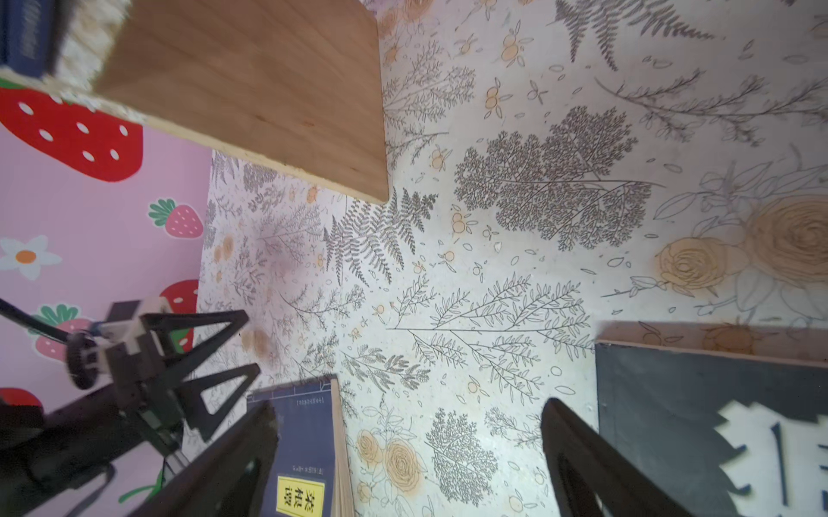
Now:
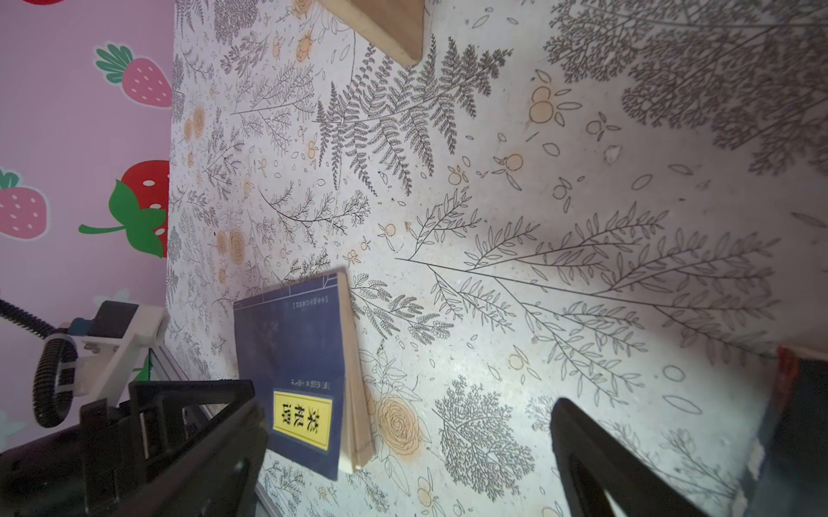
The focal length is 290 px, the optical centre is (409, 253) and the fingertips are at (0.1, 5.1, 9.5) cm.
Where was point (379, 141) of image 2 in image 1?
[367, 250]
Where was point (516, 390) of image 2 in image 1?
[476, 408]
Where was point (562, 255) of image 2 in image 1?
[485, 308]
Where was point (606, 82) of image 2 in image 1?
[487, 209]
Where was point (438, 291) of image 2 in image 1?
[417, 347]
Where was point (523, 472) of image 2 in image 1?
[491, 473]
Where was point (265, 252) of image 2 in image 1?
[285, 342]
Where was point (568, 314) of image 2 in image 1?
[495, 346]
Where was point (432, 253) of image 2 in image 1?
[409, 321]
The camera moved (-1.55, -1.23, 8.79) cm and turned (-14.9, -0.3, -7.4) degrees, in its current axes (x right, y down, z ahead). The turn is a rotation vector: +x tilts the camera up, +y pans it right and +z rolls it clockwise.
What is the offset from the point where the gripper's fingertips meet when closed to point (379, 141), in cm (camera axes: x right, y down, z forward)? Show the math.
Same point in image 1: (367, 250)
Lens distortion: small, but non-square pixels can throw off triangulation
Depth ≈ 20.3 cm
Right of the camera ≈ -2.1 cm
Down from the camera ≈ -7.3 cm
Offset = (right, down, depth) − fingertips = (-2.1, -7.3, 20.3) − (0.1, 5.1, 9.5) = (-2.2, -12.4, 10.8) cm
Between the fingers? no
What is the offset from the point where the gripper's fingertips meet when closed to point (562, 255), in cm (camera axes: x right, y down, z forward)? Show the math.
Same point in image 1: (485, 308)
Lens distortion: small
With the camera's turn undone = (485, 308) rotated by (14.9, 0.3, 7.4) degrees = (482, 241)
Disparity in x = 482 − 562 = -80 px
Pixels from centre = 482 − 409 = 73 px
Depth = (focal length × move right − pixels from centre × move ahead) / disparity = (290 × (-1.55) − 73 × 8.79) / (-80) = (-449.5 − 641.67) / (-80) = -1091.17 / (-80) = 13.6 cm
Right of the camera = (x − centre x) × depth / focal length = (562 − 409) × 13.6 / 290 = 7.2 cm
Down from the camera = (y − centre y) × depth / focal length = (255 − 253) × 13.6 / 290 = 0.1 cm
Offset = (right, down, depth) − fingertips = (7.2, 0.1, 13.6) − (0.1, 5.1, 9.5) = (7.1, -5.0, 4.1) cm
Between the fingers? no
